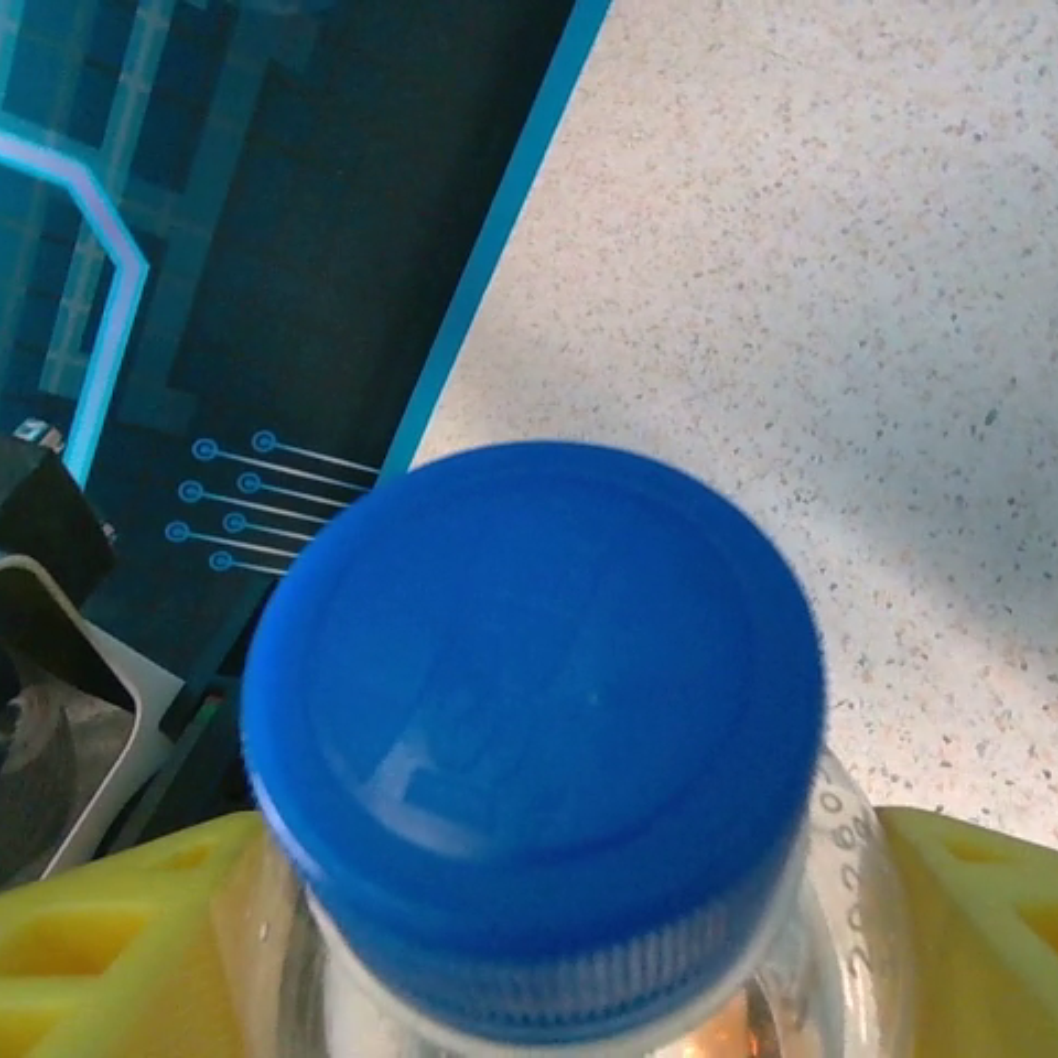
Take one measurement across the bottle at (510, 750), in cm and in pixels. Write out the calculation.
Actual size ≈ 3.9 cm
Edges: (245, 750), (821, 750)
Size in the image = 821 − 245 = 576 px
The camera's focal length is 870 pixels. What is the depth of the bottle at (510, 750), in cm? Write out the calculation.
Depth = focal length × actual size / size in the image = 870 × 3.9 / 576 = 5.9 cm
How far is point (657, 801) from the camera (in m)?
0.055
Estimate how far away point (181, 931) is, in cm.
6.6
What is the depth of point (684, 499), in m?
0.069
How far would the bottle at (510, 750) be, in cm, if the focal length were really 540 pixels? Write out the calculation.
Depth = focal length × actual size / size in the image = 540 × 3.9 / 576 = 3.7 cm
